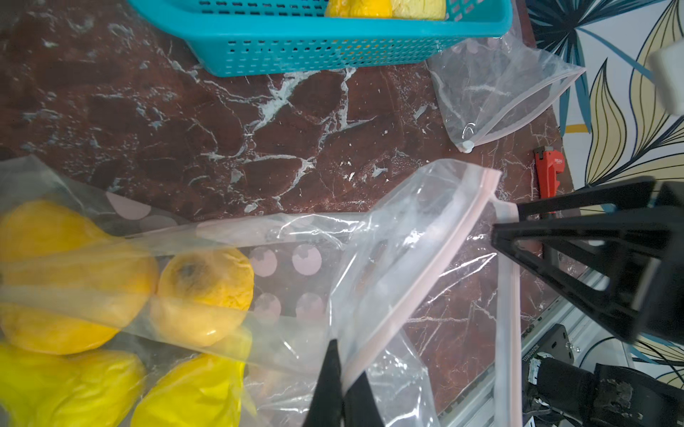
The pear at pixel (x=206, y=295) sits 17.4 cm from the camera.
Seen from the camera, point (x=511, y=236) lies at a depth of 16.5 cm.
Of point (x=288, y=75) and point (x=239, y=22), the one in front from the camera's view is point (x=239, y=22).
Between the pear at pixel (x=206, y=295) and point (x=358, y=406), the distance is 15.2 cm.
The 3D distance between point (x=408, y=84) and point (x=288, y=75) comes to 17.0 cm.
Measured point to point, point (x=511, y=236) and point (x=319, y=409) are 16.4 cm apart.
